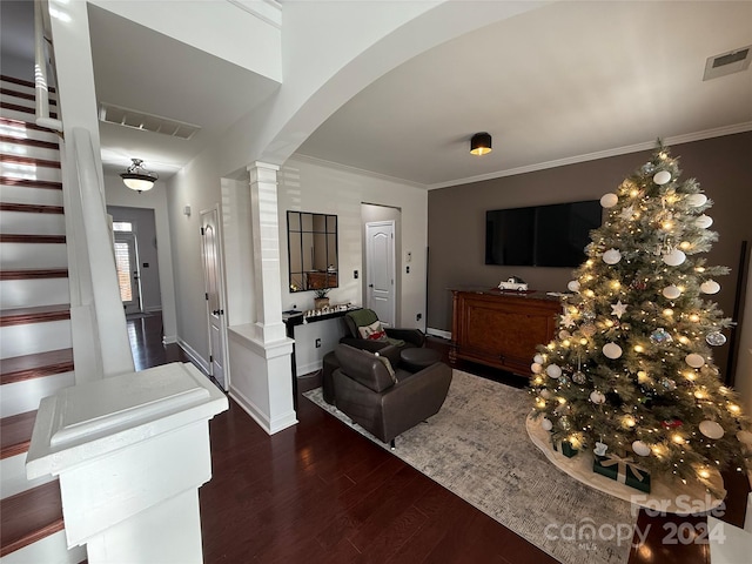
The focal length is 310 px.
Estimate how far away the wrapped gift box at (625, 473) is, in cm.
205.7
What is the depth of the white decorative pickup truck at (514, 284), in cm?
397.2
